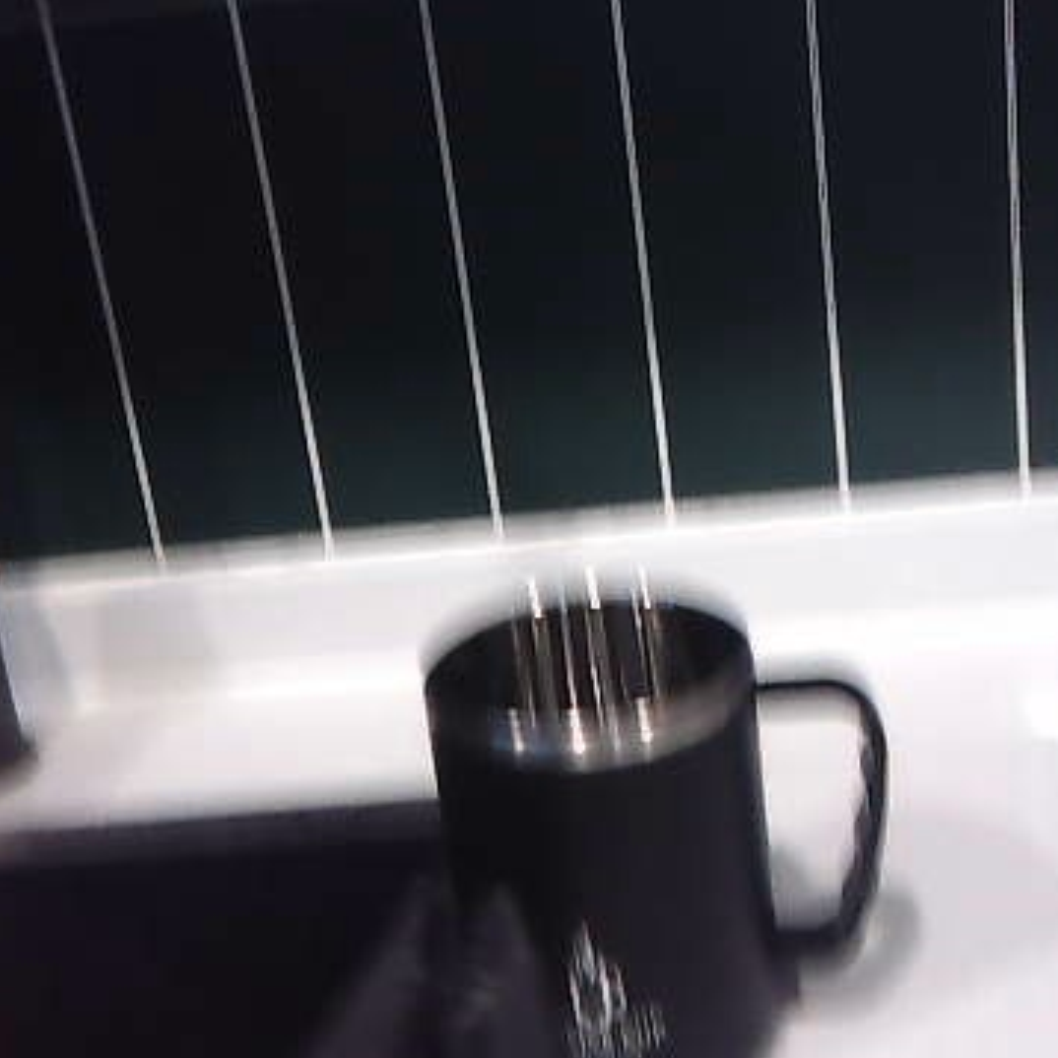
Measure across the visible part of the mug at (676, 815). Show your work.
Actual size ≈ 12.2 cm
Opposite edges: (549, 608), (788, 998)
Apparent size = √((788 − 549)² + (998 − 608)²) = 457 px
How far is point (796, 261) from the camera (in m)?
0.556
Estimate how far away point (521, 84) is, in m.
0.542
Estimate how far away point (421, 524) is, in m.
0.595
